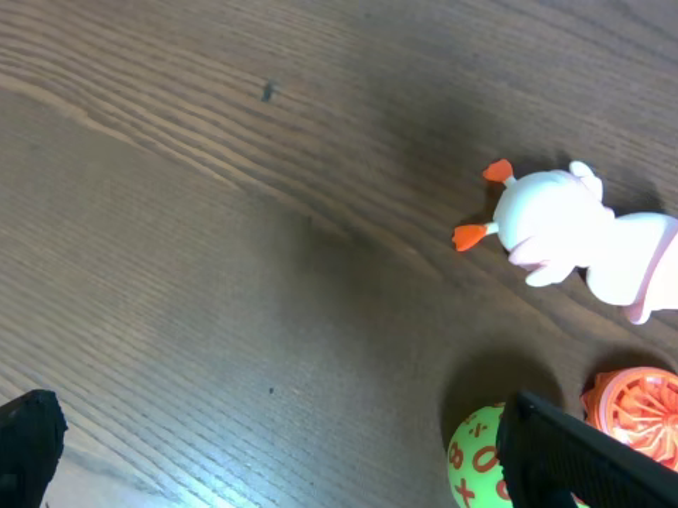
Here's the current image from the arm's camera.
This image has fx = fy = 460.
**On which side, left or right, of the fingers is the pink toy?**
right

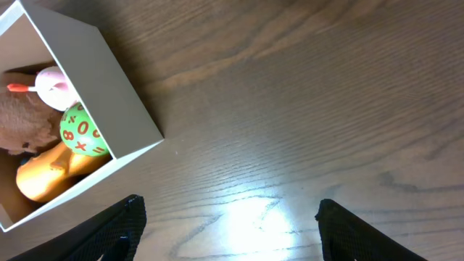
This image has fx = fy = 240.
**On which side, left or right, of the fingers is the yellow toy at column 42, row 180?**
left

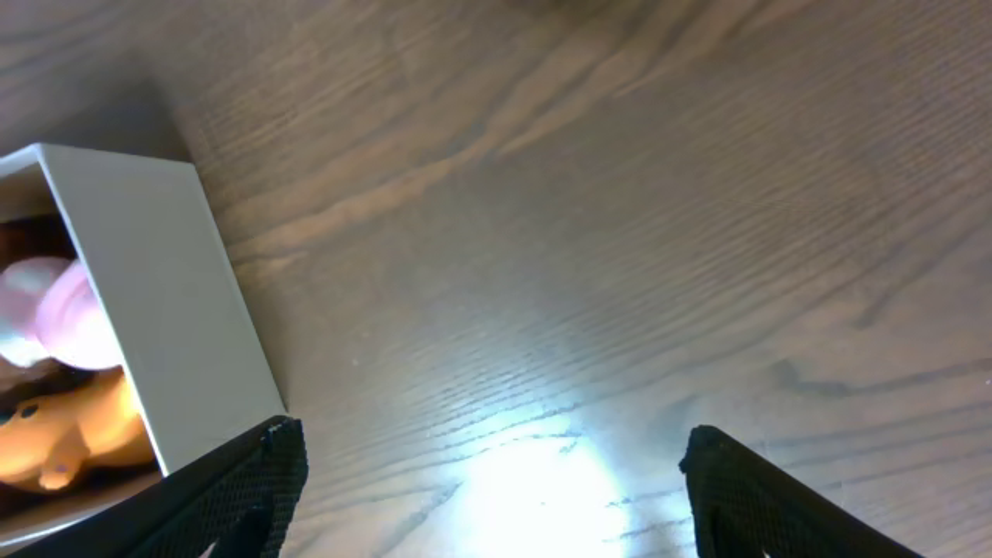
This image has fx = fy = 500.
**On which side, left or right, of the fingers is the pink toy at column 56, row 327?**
left

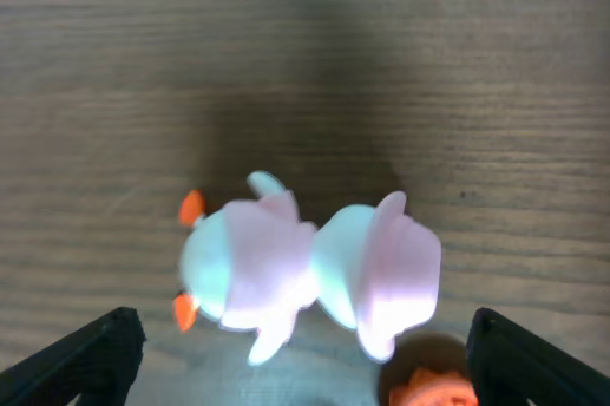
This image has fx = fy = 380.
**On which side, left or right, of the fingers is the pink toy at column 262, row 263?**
left

